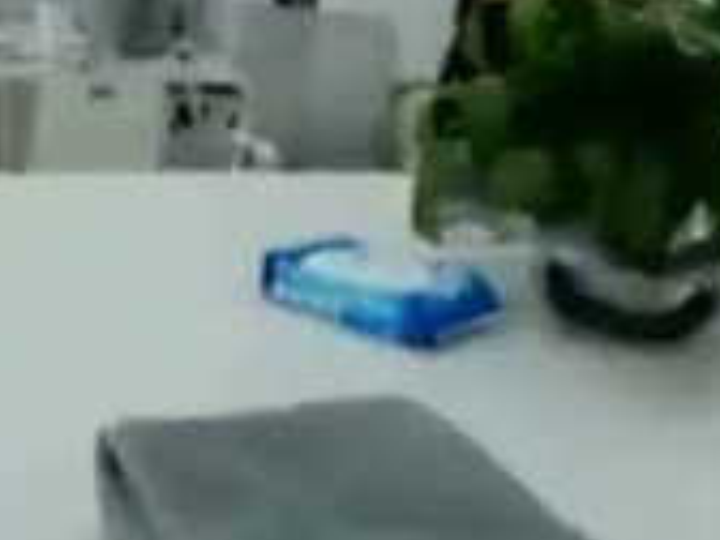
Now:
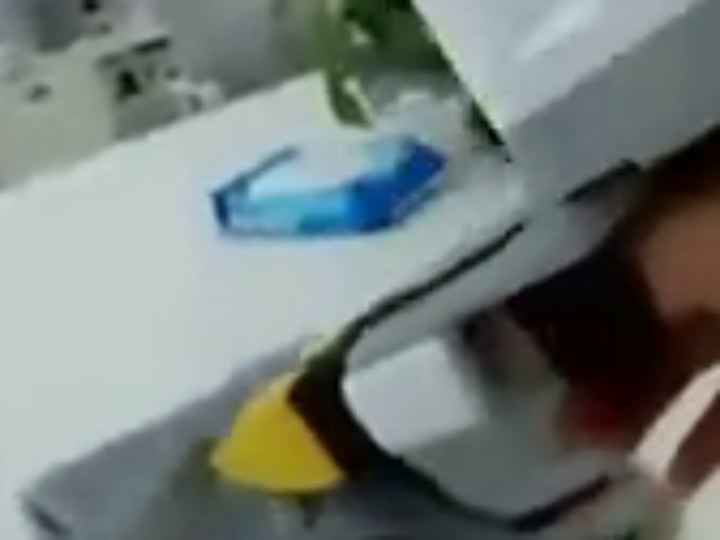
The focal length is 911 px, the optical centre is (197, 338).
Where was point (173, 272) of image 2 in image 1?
[207, 313]
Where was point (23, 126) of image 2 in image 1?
[74, 118]
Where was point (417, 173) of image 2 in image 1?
[471, 307]
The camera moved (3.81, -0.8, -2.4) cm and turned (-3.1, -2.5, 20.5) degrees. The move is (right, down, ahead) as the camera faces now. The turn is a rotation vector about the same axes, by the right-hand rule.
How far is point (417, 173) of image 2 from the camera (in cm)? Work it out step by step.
Match in image 1: (471, 307)
Lens distortion: too large to triangulate
Estimated depth ≈ 66.9 cm
